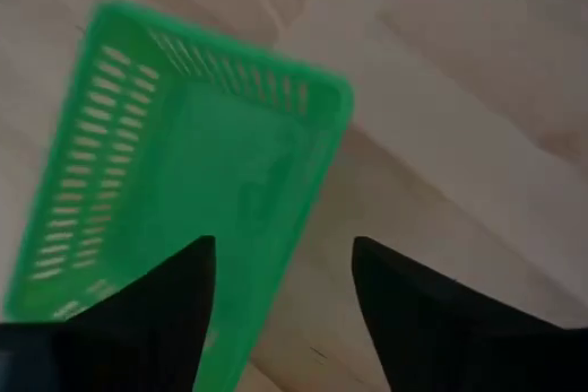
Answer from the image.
fingertips to the green basket near (178, 167): 4.6 in
